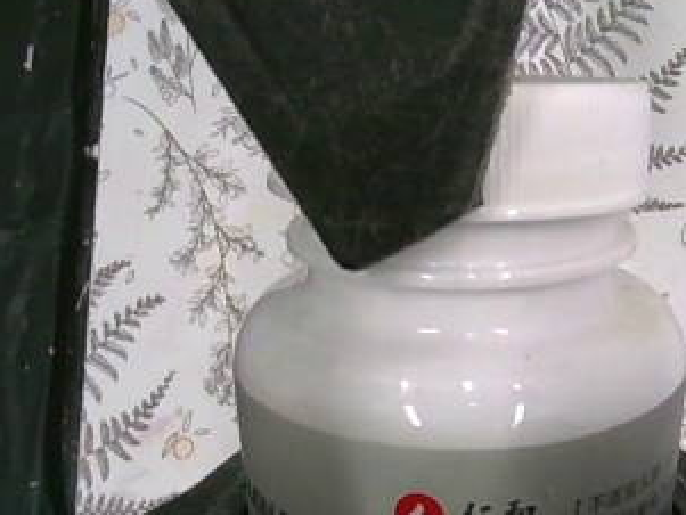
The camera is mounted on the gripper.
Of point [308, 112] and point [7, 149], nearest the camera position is point [308, 112].
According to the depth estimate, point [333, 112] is 7.1 cm from the camera.
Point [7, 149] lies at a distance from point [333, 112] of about 33.2 cm.
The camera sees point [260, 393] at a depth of 9.1 cm.
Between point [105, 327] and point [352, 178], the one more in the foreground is point [352, 178].
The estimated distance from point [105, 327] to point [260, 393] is 26.1 cm.
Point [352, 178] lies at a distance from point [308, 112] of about 0.6 cm.
